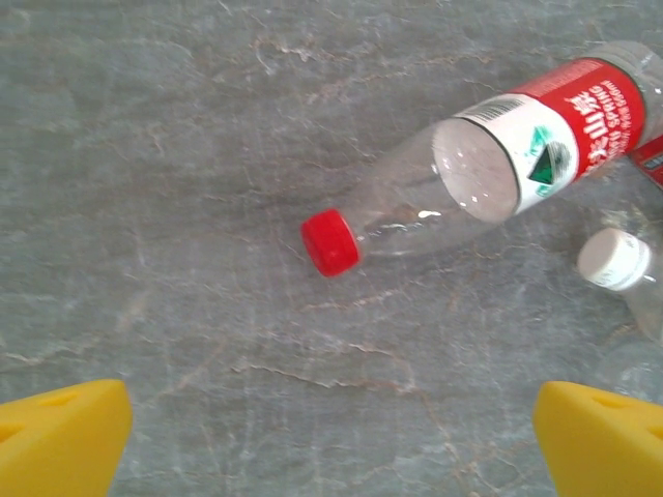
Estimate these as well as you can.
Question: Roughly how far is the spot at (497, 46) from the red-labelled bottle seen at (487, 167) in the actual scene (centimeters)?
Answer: roughly 14.5 centimeters

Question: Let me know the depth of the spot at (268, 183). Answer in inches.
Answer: Looks like 9.6 inches.

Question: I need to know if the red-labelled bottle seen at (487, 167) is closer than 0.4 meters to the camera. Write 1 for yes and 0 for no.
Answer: 1

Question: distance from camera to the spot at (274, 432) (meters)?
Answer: About 0.214 meters from the camera.

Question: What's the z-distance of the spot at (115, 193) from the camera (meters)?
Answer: Maybe 0.233 meters.

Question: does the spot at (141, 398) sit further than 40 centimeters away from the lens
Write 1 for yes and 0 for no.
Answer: 0

